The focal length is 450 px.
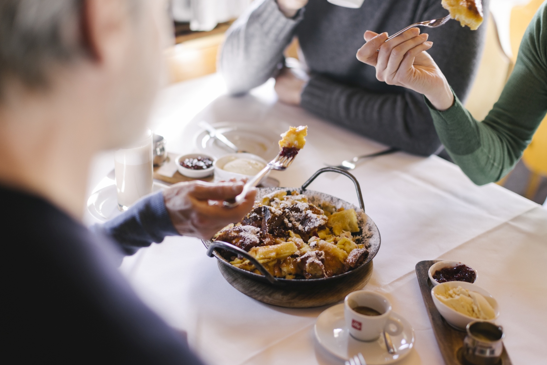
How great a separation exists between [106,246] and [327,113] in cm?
115

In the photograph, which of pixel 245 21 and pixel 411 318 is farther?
pixel 245 21

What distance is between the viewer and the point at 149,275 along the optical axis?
1.00 metres

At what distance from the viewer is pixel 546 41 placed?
4.38 ft

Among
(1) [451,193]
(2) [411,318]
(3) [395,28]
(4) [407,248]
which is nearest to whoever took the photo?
(2) [411,318]

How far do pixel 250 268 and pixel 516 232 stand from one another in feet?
2.49

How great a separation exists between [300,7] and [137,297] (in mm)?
1427

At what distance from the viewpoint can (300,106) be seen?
6.09 feet

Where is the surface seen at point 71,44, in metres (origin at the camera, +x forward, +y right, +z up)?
(0.44, -0.20, 0.14)

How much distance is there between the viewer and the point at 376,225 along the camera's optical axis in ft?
3.84

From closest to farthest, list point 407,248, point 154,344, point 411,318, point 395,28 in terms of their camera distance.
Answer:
1. point 154,344
2. point 411,318
3. point 407,248
4. point 395,28

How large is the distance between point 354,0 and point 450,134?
0.48 metres

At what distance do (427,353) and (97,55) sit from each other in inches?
29.2

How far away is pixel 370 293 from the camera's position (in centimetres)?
83

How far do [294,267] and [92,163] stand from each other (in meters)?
0.49

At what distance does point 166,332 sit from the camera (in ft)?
1.73

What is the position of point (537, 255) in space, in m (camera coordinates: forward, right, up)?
(1.13, 0.66, -0.18)

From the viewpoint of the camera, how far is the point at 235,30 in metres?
1.91

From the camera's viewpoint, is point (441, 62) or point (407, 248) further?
point (441, 62)

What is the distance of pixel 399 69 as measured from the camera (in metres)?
1.18

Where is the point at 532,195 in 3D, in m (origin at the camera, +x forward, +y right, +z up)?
(2.73, 1.57, -0.08)

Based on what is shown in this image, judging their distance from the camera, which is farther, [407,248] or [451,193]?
[451,193]

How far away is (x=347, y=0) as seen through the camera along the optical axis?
1.26 m
